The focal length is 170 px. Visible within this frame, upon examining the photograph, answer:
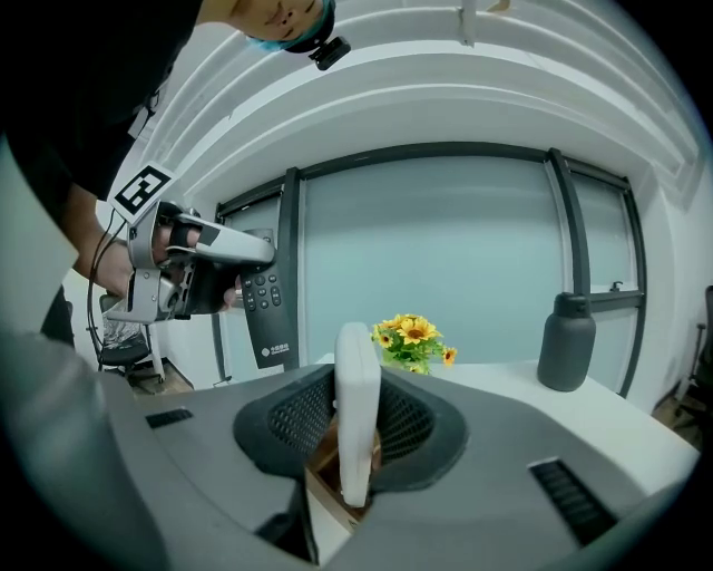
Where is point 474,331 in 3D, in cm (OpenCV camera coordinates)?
(58.6, 23.7, 71.5)

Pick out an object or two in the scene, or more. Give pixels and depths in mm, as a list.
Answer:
- white remote (358, 380): 81 mm

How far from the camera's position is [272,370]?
112.1 cm

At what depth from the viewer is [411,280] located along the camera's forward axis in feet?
2.698

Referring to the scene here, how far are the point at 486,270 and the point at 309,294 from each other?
98.9 cm

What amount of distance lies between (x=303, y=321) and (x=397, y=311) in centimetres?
58.9

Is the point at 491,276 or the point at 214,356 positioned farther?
the point at 214,356

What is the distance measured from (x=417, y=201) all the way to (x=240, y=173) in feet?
3.940

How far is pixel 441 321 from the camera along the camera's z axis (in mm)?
771

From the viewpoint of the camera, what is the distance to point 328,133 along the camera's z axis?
0.693 m

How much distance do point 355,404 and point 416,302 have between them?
794 mm

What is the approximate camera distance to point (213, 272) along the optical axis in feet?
0.495

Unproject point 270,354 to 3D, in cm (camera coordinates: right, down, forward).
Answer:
(-8.2, 6.8, 14.5)

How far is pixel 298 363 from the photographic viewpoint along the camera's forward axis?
1030 mm

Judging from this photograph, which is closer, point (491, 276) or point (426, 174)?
point (491, 276)

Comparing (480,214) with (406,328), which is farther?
(480,214)

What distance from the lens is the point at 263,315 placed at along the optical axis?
153 millimetres

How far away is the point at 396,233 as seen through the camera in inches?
33.40
